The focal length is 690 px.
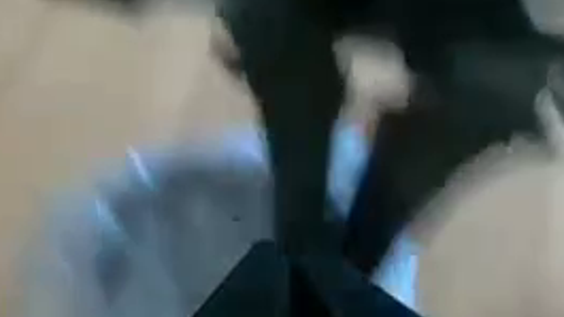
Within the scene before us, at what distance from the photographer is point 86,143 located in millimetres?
289

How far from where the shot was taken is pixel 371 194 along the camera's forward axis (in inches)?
5.92

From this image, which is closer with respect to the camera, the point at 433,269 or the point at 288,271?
the point at 288,271

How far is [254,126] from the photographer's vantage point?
1.010 ft

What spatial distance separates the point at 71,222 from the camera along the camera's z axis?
267 mm

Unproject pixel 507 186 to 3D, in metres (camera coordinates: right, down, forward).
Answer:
(0.101, 0.013, 0.318)

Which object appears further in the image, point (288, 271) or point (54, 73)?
point (54, 73)

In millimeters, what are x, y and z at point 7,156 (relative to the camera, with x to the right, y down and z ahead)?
(-114, -1, 279)

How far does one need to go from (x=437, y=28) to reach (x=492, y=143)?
2.8cm

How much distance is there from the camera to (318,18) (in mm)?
143

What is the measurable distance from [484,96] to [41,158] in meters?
0.198

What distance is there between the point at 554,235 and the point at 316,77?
0.202 metres

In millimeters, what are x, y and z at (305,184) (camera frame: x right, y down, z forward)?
(5, 6, 153)

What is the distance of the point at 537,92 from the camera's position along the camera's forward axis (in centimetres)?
14.6

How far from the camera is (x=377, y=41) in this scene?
0.144 meters

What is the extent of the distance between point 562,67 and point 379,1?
0.043m

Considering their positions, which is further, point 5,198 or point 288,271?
point 5,198

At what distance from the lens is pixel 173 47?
0.321 metres

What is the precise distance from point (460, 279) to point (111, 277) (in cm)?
14.0

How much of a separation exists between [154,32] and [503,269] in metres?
0.188

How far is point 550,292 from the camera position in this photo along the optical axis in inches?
11.46
